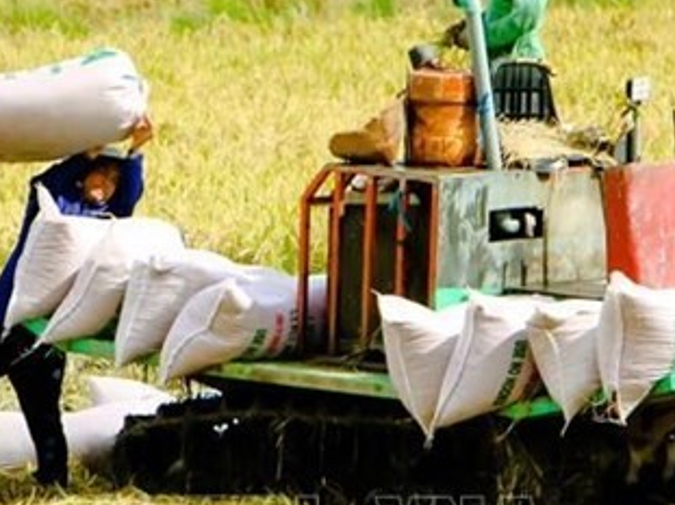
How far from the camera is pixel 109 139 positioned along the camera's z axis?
1857cm

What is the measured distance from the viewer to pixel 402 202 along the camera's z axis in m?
17.1

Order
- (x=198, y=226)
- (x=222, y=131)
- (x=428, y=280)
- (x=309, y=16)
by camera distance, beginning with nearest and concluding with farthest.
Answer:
(x=428, y=280) < (x=198, y=226) < (x=222, y=131) < (x=309, y=16)

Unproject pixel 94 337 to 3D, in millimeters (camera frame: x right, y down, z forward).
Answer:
(-781, 272, 18247)

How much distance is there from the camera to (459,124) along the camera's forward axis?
17438mm

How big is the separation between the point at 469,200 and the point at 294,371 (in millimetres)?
737

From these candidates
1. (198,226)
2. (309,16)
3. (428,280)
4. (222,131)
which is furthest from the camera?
(309,16)

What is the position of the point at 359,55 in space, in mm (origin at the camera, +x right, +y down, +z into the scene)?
(164, -1496, 43057)

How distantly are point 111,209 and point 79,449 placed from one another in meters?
0.82

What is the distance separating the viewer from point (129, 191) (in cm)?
1901

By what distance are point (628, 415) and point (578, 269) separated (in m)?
1.81

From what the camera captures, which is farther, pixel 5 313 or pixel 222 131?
pixel 222 131

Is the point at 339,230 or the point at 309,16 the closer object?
the point at 339,230

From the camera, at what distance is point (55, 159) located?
18806mm

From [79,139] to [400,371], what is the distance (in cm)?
256

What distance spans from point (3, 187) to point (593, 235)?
10.3 m

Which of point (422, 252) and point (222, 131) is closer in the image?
point (422, 252)

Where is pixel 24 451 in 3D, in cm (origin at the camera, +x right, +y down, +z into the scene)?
(-103, 66, 1878)

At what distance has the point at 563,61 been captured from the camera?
40785mm

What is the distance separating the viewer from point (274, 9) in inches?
2239

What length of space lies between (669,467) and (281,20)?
36166 millimetres

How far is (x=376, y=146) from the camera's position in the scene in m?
17.4

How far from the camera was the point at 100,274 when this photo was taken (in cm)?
1798
